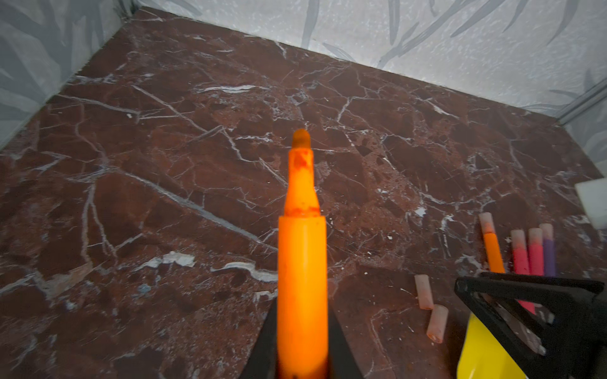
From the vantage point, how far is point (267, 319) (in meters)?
0.08

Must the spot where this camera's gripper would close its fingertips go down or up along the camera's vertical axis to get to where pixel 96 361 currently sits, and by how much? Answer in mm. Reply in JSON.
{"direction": "down", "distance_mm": 85}

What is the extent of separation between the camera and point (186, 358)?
19.1cm

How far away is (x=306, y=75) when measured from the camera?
1.472 ft

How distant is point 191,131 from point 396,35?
508mm

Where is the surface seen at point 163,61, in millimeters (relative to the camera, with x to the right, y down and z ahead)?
(-244, -209, 375)

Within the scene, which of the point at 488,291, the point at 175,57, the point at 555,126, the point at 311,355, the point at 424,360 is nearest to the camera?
the point at 311,355

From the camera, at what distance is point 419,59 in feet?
1.80

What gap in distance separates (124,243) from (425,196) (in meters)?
0.41

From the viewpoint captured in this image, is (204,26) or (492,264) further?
(204,26)

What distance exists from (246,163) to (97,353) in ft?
0.75

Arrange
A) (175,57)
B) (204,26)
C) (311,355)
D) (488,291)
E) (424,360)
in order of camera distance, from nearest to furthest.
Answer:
(311,355), (488,291), (424,360), (175,57), (204,26)

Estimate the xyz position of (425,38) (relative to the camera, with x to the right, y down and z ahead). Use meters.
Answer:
(0.296, -0.338, 0.513)

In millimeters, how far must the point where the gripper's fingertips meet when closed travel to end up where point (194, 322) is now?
167

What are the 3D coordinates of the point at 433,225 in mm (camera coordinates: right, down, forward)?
(201, 53, 328)

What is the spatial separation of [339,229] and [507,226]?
308 mm

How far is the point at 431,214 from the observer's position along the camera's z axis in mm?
337

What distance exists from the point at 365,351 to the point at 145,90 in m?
0.45

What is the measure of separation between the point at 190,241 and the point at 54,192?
154 millimetres

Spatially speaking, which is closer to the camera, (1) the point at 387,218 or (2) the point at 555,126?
(1) the point at 387,218

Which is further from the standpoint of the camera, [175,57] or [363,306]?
[175,57]

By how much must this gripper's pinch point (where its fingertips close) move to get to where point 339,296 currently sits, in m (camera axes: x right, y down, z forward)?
(0.043, 0.066, 0.152)

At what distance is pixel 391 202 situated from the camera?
33.2 centimetres

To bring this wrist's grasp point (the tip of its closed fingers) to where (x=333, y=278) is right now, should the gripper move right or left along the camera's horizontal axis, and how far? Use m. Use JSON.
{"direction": "right", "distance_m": 0.038}

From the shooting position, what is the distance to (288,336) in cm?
6.1

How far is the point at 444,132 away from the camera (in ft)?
1.50

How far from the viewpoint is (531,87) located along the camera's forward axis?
0.60 metres
